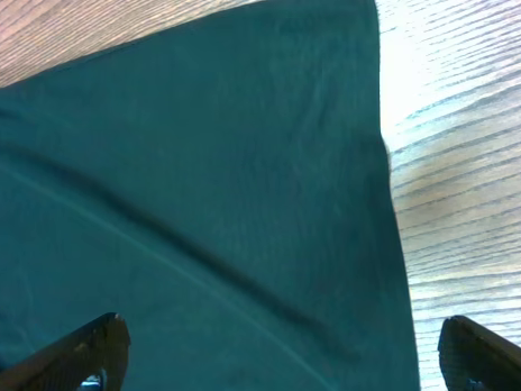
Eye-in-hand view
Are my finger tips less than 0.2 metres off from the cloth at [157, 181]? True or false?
False.

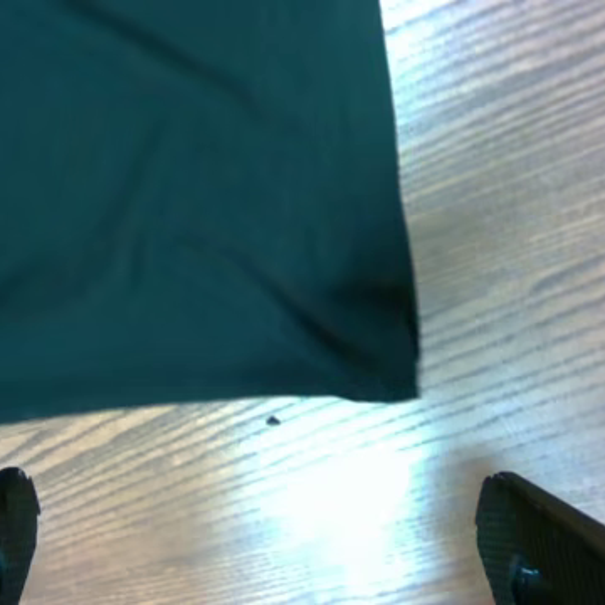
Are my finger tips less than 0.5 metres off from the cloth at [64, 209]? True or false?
True.

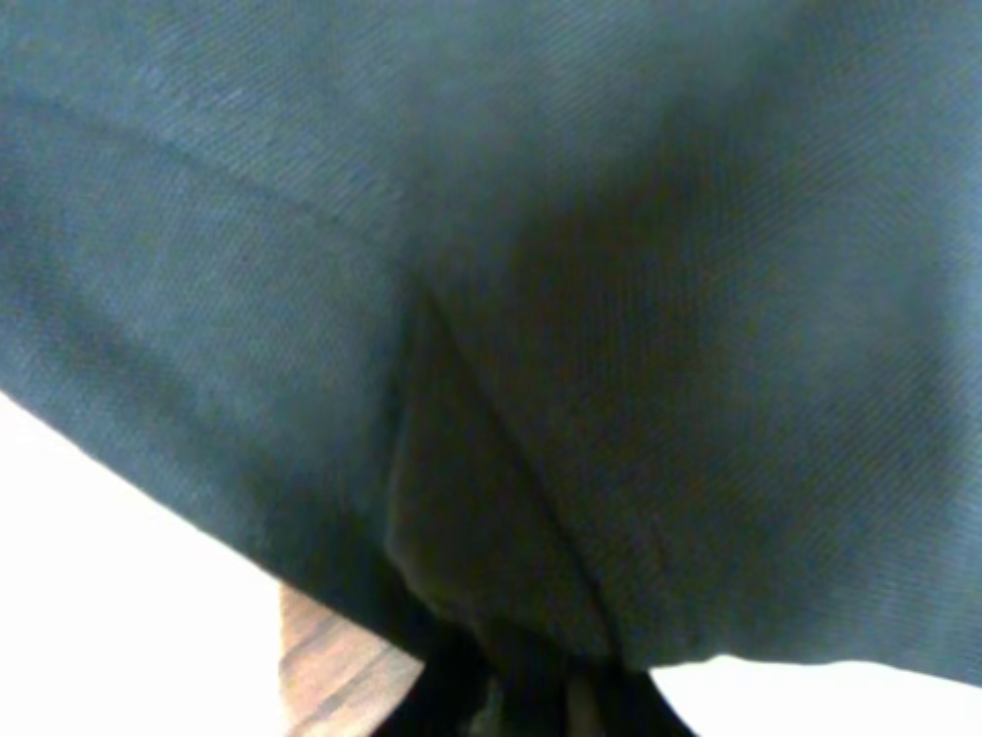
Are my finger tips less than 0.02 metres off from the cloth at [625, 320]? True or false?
False.

